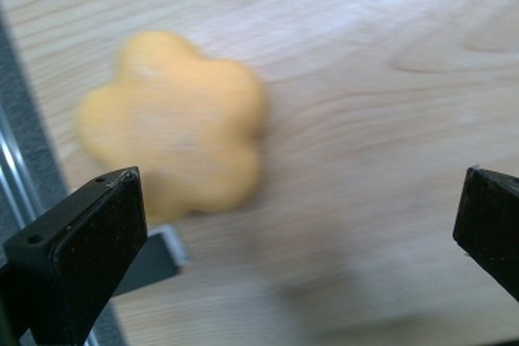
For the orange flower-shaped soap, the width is 2.2 inches.
